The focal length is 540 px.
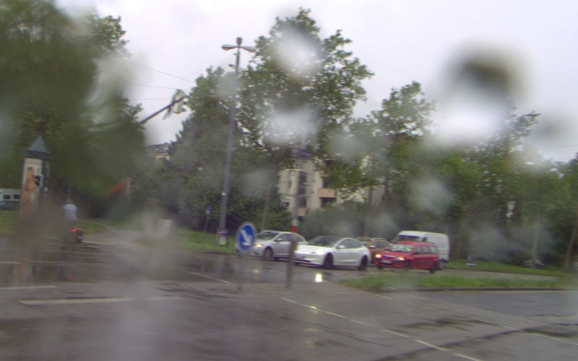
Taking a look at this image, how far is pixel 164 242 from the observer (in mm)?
27869

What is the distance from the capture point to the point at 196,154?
3565cm

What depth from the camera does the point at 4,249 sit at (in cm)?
1464

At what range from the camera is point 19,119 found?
31.6 metres

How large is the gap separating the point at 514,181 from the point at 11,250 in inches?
1800

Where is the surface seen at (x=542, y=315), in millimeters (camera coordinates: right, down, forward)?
(6778, 3556, 15302)

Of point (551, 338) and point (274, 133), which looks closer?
point (551, 338)

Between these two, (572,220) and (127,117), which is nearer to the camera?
(127,117)

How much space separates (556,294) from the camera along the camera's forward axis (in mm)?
24540

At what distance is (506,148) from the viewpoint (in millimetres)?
56431

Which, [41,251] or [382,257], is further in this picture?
[382,257]

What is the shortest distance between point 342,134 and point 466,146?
26427mm

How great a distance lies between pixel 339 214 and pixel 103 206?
28520 millimetres

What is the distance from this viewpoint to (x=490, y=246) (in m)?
83.3

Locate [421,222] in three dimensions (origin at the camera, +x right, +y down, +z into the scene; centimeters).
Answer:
(1321, 416, 5657)

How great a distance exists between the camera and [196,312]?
813 cm

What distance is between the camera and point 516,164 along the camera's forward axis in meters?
57.0

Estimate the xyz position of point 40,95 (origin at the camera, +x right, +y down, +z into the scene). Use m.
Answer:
(-16.07, -5.35, 33.59)

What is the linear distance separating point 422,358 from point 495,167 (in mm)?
47705

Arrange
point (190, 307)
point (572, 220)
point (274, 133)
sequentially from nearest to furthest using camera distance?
1. point (190, 307)
2. point (274, 133)
3. point (572, 220)

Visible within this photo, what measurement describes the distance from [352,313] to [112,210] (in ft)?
187

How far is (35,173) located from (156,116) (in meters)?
11.9

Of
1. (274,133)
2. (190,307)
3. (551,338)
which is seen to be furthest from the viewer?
(274,133)
